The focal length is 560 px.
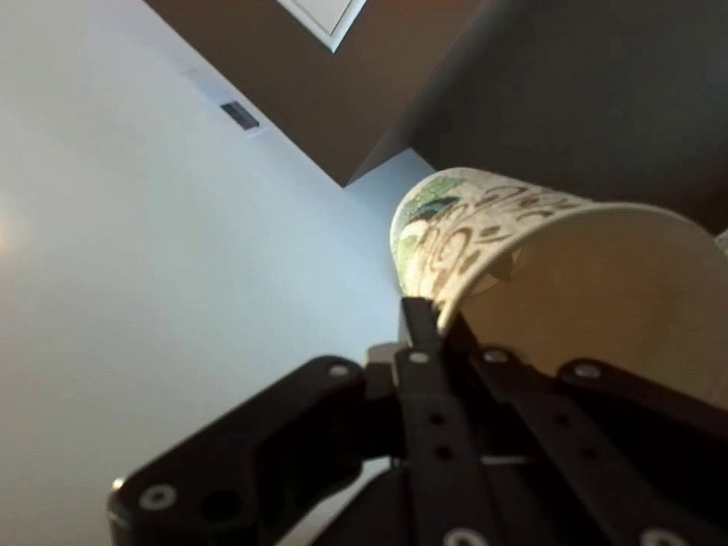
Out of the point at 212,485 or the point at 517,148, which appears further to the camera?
the point at 517,148

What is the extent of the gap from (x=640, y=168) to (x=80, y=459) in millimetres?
2499

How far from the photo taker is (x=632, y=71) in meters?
2.406

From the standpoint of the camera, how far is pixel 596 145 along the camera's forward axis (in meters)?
2.581

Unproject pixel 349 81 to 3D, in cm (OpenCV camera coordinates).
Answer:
(-6.5, -84.9, 246.9)

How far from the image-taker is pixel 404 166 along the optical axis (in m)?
3.003

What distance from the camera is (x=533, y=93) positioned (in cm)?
255.2

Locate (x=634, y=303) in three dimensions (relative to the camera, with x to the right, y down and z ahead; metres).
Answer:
(0.093, 0.011, 0.200)

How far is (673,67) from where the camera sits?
2364 mm

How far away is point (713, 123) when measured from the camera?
2.437 metres

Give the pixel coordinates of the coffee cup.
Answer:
[500, 221]

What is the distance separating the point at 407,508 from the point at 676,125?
9.165 feet

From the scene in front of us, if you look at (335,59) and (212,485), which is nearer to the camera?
(212,485)

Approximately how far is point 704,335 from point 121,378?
1.188m

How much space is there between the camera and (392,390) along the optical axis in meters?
0.123

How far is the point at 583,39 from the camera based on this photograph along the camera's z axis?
2.402 metres

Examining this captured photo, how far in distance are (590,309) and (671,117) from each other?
262.9 centimetres

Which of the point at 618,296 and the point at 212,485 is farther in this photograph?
the point at 618,296
